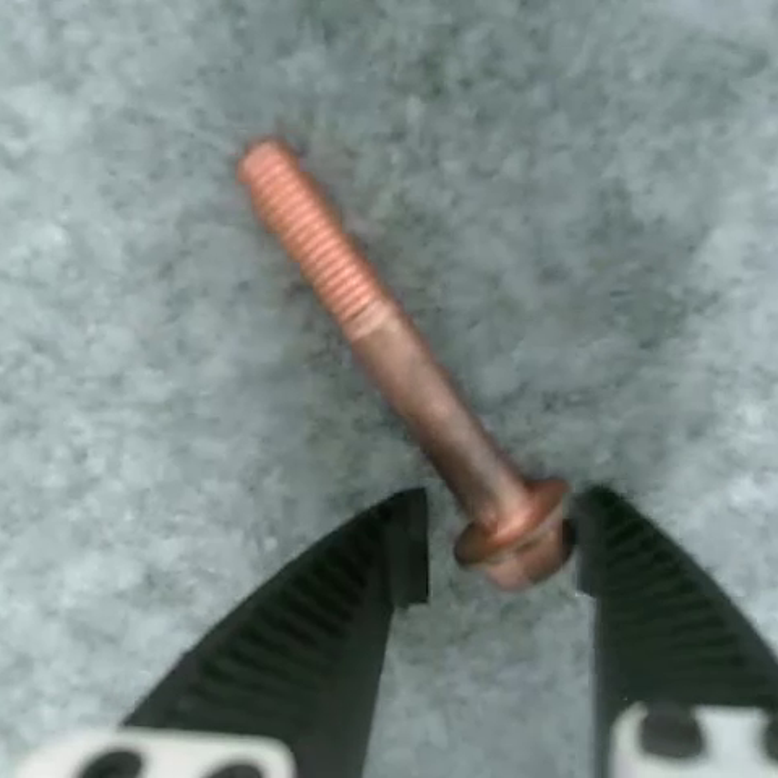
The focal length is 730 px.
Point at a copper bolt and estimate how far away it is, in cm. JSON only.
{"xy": [384, 349], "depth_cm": 10.8}
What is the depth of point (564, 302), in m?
0.12
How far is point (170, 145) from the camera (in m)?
0.11
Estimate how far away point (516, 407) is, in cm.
12.0
